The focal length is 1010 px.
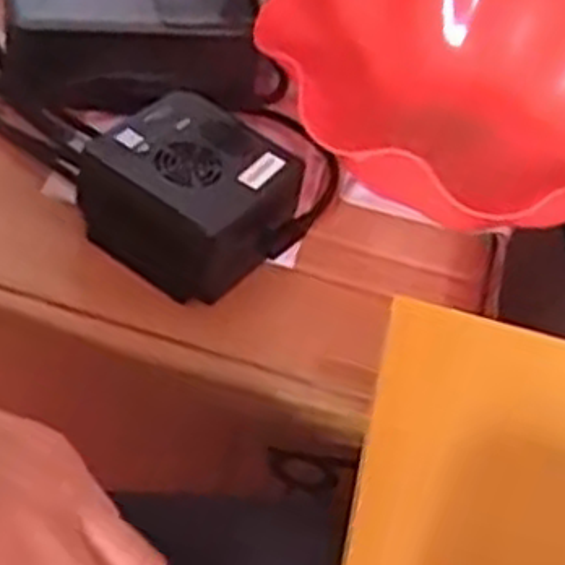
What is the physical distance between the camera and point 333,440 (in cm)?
44.9

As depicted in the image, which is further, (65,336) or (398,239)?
(398,239)

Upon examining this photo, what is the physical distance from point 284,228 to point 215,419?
0.309 ft

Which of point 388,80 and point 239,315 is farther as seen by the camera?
point 388,80

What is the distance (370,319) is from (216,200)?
0.093 meters

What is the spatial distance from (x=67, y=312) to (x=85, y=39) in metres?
0.147

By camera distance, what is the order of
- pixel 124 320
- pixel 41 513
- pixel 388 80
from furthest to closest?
pixel 388 80 > pixel 124 320 > pixel 41 513

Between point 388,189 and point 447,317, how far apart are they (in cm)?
13.1

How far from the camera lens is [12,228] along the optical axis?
49.2cm

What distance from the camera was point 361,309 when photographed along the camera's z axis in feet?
1.573

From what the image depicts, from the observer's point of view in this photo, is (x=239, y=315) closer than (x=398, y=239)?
Yes

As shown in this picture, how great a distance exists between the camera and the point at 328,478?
1.534 feet

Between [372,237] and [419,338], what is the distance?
0.382 ft

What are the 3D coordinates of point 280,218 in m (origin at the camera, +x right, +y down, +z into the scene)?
(-0.001, -0.030, 0.471)

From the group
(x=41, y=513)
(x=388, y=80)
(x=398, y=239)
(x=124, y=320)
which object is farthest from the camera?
(x=388, y=80)

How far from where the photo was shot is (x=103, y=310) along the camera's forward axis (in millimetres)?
451

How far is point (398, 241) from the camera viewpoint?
20.20 inches

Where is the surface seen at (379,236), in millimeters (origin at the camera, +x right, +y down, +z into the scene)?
(49, -23, 516)

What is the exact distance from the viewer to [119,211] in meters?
0.463

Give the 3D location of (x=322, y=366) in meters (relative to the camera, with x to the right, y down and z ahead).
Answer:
(0.018, 0.037, 0.444)

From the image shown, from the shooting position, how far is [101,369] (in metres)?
0.458

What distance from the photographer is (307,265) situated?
1.635ft

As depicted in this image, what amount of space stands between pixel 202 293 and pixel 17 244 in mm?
96
